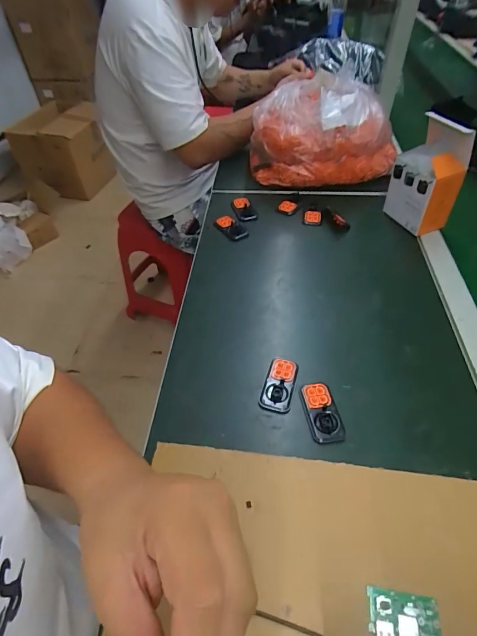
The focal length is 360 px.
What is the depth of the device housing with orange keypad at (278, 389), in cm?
45.4
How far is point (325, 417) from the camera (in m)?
0.424
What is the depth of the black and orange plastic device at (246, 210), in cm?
71.3
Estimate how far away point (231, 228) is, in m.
0.669
